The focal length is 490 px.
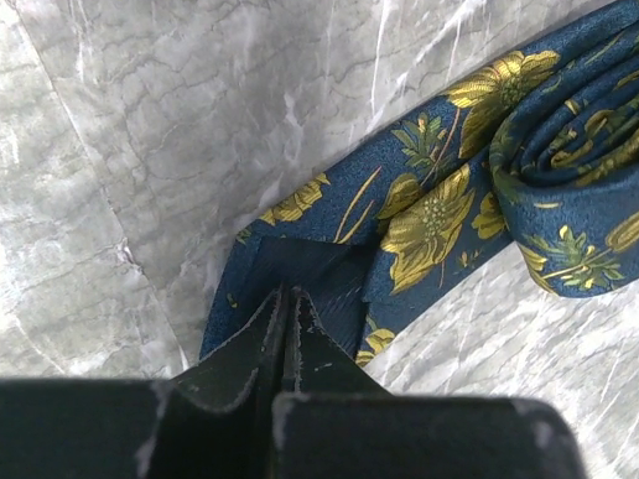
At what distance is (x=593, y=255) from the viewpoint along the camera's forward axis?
0.136 metres

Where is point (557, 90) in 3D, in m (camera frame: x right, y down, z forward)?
(0.071, -0.044, 0.144)

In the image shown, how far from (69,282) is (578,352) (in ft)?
0.755

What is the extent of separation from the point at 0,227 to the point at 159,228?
3.6 centimetres

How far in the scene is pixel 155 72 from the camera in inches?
4.40

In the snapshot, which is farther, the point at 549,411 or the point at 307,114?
the point at 307,114

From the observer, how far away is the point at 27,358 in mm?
127

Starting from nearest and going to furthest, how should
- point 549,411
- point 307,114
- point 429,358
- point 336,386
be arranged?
1. point 549,411
2. point 336,386
3. point 307,114
4. point 429,358

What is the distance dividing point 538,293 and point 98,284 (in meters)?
0.172

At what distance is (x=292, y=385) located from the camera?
0.077 metres

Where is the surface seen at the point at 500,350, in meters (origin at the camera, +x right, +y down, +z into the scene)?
(0.080, 0.049, 0.213)

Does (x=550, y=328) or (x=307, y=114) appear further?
(x=550, y=328)

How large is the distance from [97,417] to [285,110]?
4.21 inches

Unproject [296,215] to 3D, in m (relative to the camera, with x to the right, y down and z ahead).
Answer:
(-0.006, -0.007, 0.136)

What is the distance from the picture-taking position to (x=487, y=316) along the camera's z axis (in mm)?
199

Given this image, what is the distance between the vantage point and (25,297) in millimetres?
120

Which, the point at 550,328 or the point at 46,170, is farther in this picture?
the point at 550,328

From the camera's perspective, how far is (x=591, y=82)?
0.143 metres

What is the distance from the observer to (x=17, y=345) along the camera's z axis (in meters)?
0.125

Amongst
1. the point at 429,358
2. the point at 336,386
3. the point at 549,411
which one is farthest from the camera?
the point at 429,358

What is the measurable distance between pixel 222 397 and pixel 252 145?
7.6 cm

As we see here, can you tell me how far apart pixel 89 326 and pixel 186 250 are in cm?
3.3

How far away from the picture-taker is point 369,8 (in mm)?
127
